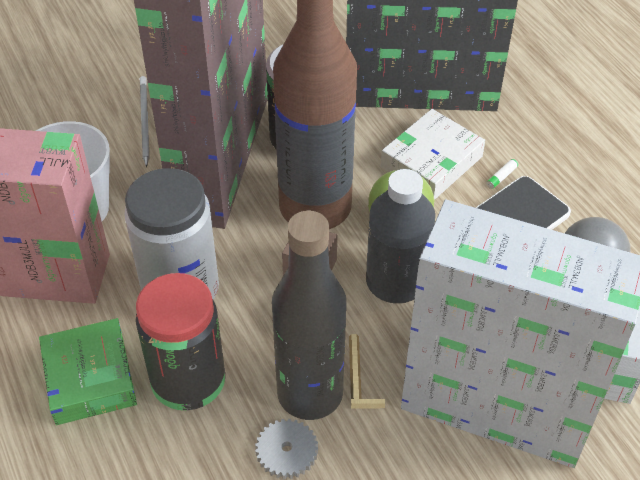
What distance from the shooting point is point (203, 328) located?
83.2 cm

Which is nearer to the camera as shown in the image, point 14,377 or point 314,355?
point 314,355

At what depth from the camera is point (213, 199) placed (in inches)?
39.84

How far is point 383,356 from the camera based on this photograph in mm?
948

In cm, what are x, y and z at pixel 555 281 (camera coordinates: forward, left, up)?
(73.1, -16.8, -3.0)

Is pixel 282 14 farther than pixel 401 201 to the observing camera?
Yes

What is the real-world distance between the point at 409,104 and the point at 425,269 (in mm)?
438

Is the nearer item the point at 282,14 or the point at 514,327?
the point at 514,327

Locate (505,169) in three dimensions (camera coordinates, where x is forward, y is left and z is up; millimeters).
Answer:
(1085, -197, 75)

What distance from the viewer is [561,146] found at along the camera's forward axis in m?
1.121

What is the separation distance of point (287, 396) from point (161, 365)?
0.375 ft

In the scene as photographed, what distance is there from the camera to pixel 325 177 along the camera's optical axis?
98.3cm

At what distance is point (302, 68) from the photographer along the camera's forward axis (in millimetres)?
890

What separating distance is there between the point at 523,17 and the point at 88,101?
53.7 centimetres

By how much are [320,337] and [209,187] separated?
0.835 ft

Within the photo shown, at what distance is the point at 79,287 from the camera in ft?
3.170

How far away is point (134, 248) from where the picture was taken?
2.996 ft
